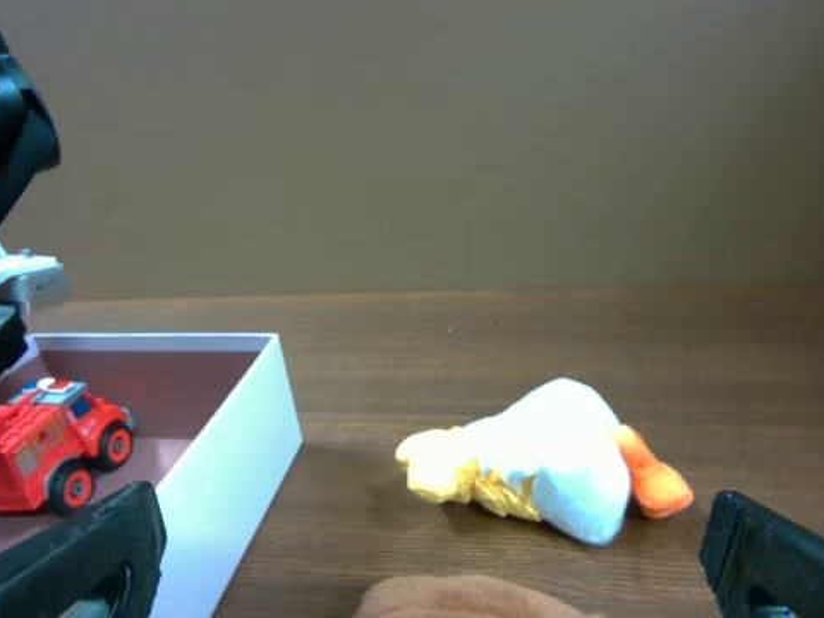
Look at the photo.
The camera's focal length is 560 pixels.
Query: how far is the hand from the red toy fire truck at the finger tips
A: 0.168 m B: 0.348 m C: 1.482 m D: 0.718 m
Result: B
